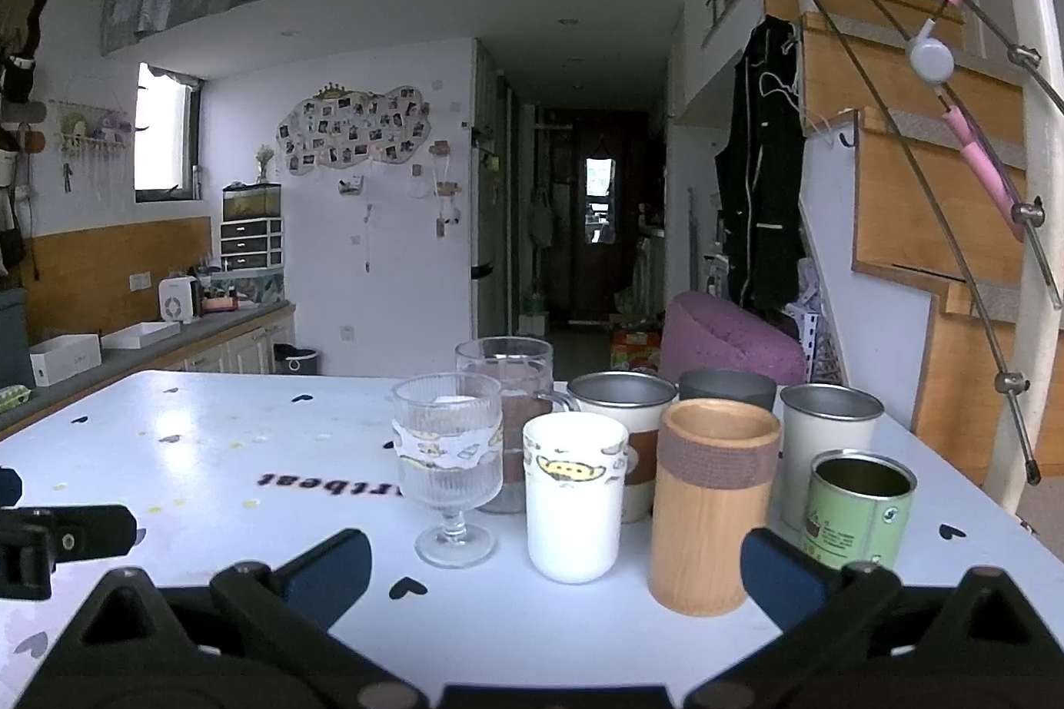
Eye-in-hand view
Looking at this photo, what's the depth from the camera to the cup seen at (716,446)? About 29 centimetres.
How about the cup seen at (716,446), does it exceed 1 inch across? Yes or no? yes
